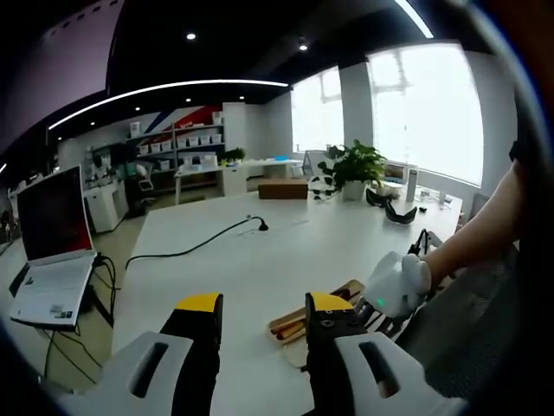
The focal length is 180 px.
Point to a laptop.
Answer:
[54,251]

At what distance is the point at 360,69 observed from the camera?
2.15m

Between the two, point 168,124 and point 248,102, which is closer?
point 168,124

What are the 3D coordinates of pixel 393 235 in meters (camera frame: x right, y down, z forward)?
(0.491, 0.104, 0.603)

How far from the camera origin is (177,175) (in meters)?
3.07

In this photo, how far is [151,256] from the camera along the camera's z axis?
1.756ft

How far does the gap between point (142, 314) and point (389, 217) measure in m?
0.99

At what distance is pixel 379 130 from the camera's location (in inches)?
90.84

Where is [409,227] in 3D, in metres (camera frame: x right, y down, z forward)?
(0.629, 0.082, 0.644)

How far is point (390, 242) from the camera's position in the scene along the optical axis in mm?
562

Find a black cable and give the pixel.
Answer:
(190, 249)

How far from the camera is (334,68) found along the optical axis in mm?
2827

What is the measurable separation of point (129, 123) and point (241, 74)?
4210 mm

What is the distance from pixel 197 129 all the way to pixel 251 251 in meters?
6.21

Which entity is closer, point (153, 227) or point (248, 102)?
point (153, 227)

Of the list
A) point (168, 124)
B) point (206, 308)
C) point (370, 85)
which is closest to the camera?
point (206, 308)

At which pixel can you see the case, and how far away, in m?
(299,322), 0.303 m

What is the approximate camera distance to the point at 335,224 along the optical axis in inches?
28.96

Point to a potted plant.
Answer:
[355,169]

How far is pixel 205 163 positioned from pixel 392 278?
3871 millimetres

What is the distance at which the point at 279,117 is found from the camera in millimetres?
5472
